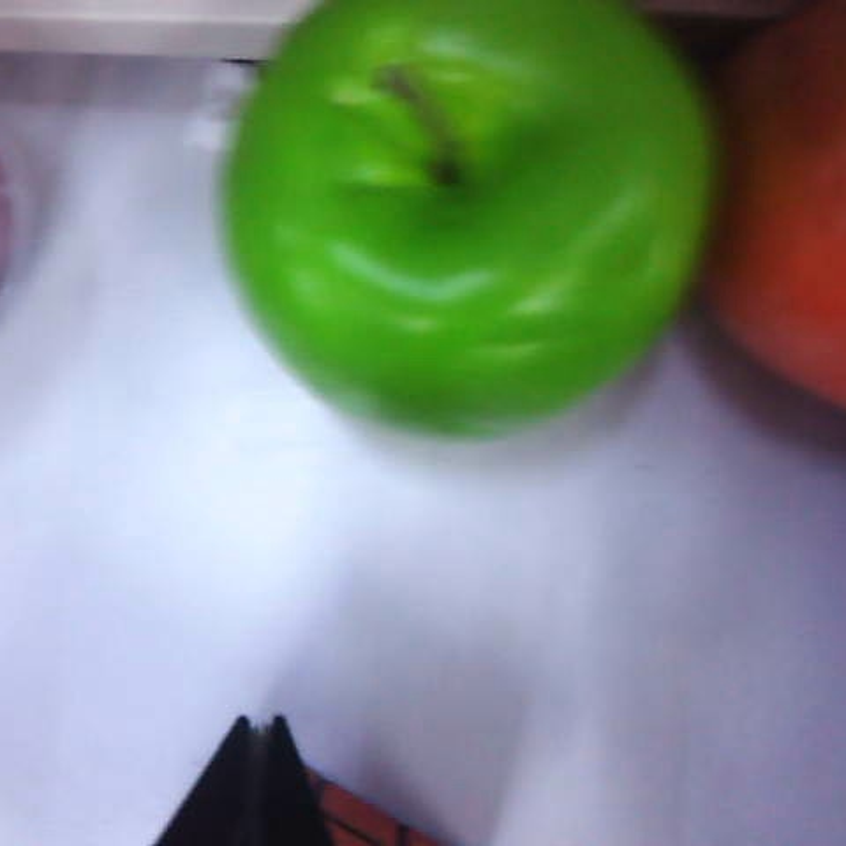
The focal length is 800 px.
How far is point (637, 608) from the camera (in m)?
0.172
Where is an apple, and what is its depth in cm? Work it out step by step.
Pixel: (466, 214)
Edge pixels: (224, 218), (707, 218)
Span in pixels = 707 − 224 = 483 px
True span ≈ 7.4 cm
Depth = focal length × true span / span in pixels = 800 × 7.4 / 483 = 12.3 cm
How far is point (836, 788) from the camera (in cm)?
16.5
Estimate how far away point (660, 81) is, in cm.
11.8
